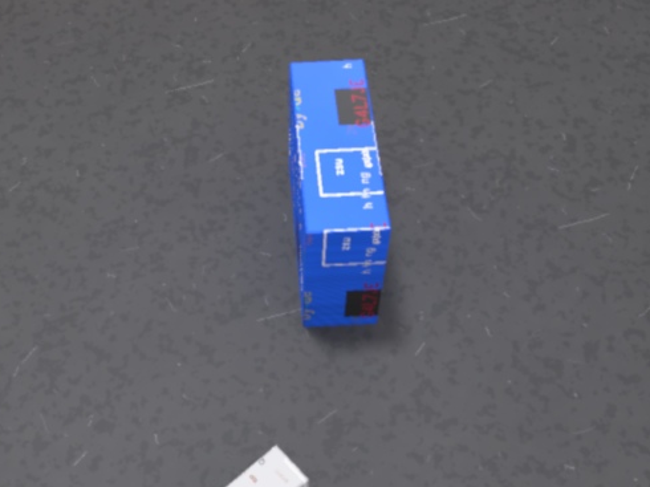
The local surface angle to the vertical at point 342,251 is 0 deg.
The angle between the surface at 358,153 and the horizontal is 0 deg.
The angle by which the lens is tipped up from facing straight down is 35 deg.
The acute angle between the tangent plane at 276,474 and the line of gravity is 90 deg.
